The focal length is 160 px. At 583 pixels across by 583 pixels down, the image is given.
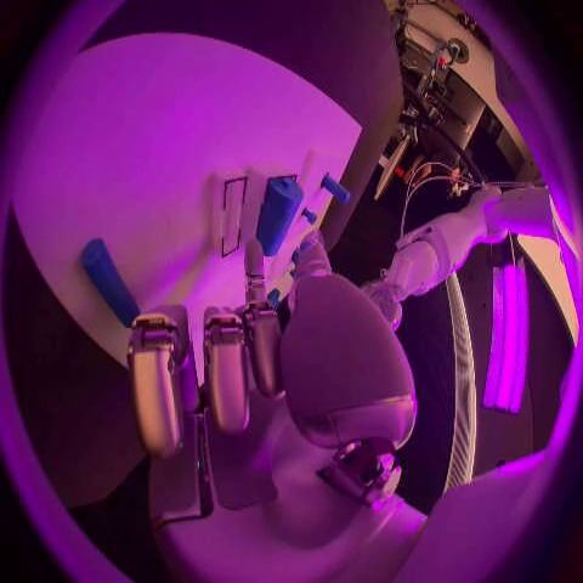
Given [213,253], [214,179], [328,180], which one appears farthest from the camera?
[328,180]

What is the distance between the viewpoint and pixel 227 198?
0.100 meters

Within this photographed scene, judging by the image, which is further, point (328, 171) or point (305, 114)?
point (328, 171)

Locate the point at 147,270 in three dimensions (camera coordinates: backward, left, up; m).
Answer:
(-0.087, 0.096, 0.011)

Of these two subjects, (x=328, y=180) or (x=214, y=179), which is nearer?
(x=214, y=179)

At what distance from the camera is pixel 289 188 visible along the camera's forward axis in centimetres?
12.3

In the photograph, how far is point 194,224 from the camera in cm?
10.3

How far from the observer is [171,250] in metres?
0.098

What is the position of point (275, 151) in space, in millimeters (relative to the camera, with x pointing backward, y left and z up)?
(-122, 11, 96)

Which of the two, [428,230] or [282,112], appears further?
[428,230]

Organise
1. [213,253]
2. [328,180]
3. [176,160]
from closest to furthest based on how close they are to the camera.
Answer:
[176,160] < [213,253] < [328,180]

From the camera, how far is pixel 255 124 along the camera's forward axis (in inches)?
3.62

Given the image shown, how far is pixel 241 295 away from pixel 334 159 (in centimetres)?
21.6

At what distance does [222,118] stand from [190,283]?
10.9 centimetres

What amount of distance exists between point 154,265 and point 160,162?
0.056 metres

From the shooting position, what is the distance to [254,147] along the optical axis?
0.105 metres

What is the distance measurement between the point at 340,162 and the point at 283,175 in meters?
0.179

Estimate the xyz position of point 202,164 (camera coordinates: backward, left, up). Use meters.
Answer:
(-0.082, 0.053, 0.062)

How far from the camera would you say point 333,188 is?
20.9cm

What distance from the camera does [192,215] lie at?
98 millimetres

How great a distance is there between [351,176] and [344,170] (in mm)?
82

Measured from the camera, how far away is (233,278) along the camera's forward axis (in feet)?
0.613

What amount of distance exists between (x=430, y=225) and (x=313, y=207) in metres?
0.272
